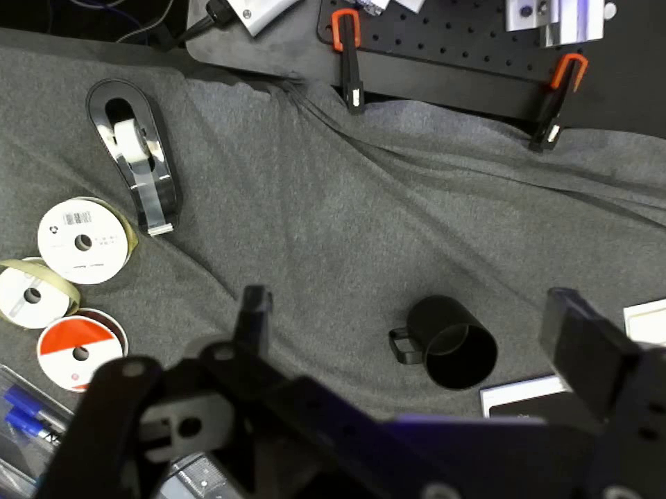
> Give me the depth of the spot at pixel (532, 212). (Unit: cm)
63.0 cm
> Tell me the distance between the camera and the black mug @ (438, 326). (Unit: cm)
58.3 cm
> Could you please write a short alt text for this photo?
A robot gripper hovers over a grey cloth with assorted household and office items on it.
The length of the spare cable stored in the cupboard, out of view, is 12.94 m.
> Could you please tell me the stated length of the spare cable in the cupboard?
12.94 m
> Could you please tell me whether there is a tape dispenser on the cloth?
Yes, there is a tape dispenser on the cloth.
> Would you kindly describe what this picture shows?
Seen from above past a dark gripper, a grey cloth holds a black mug, a tape dispenser, spools of ribbon and some pens, with a metal surface and orange-and-black clamps along the top.
